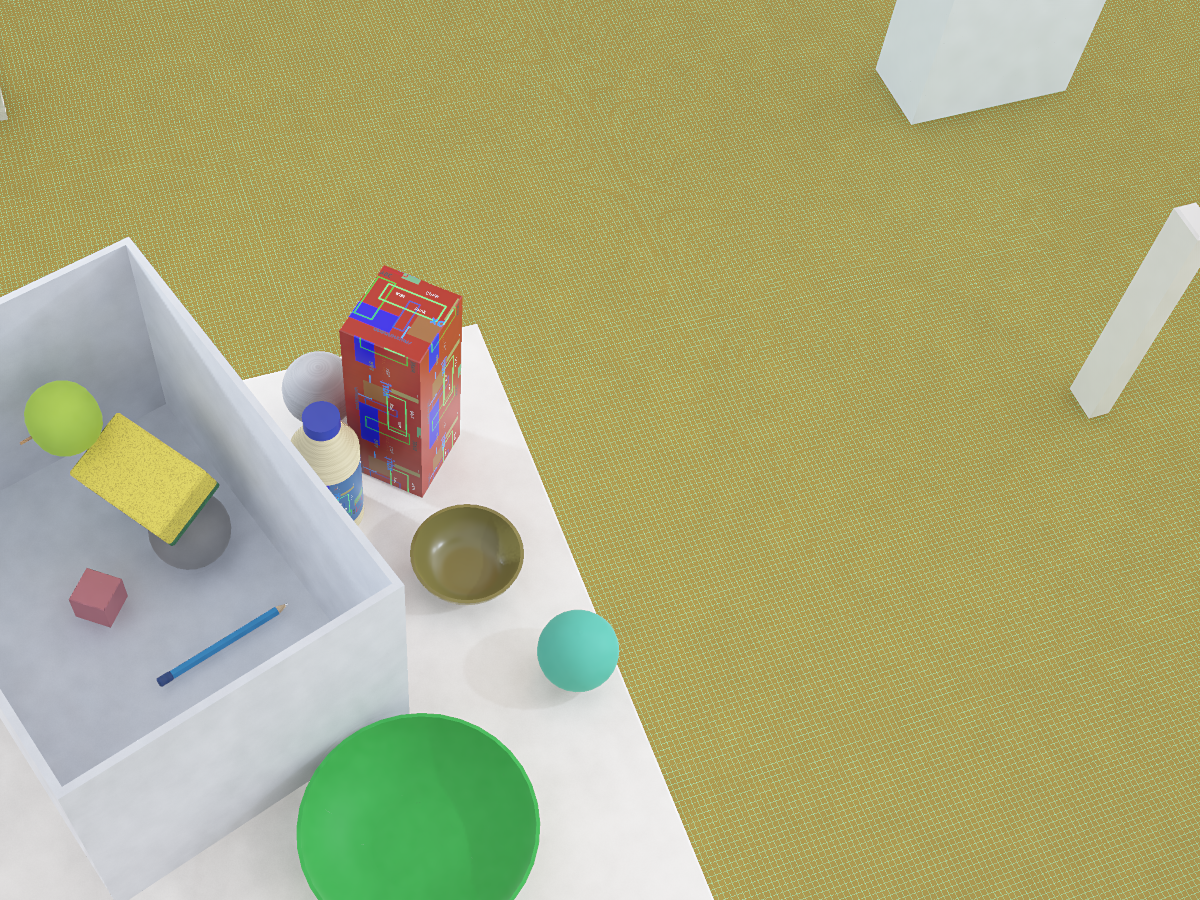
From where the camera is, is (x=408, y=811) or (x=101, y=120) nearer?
(x=408, y=811)

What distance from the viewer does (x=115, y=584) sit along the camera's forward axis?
1.267 m

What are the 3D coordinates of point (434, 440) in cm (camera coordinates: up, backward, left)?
(0.8, -133.8, 14.1)

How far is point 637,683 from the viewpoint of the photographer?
228.9cm

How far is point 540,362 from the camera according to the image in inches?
102.10

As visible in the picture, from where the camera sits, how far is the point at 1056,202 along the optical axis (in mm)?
2895

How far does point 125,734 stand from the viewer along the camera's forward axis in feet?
4.038

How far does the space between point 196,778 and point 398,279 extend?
0.417 metres

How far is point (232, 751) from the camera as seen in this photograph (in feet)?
3.588

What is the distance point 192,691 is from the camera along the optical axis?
1255 mm

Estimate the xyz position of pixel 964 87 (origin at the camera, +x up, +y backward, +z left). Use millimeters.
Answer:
(679, -2934, -683)

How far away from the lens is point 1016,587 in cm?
243.4

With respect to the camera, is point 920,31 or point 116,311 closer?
point 116,311

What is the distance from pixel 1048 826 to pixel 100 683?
1461 millimetres

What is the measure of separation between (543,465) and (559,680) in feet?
4.086

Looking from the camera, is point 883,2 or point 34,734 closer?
point 34,734

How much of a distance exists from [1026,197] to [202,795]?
2198 mm
